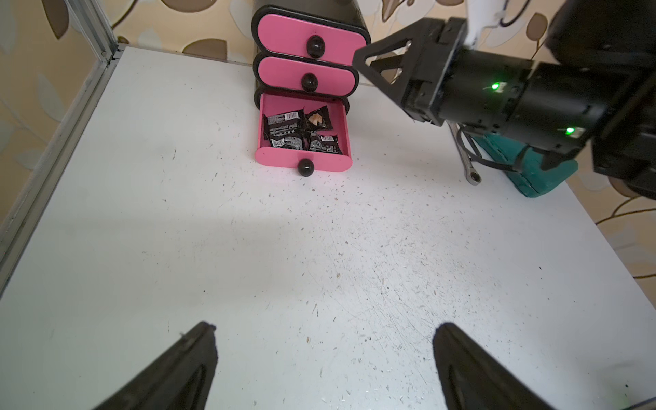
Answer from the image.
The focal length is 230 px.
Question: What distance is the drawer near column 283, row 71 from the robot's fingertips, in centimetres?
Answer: 41.8 cm

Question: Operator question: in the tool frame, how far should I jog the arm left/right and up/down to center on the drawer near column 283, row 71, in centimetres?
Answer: left: 7.6 cm, then up: 9.9 cm

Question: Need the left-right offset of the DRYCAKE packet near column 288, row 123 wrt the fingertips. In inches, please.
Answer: left: 2.9 in

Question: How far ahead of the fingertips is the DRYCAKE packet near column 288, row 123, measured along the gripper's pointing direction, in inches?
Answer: 15.3 in

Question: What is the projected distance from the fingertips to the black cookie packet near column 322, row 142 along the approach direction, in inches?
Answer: 15.1 in

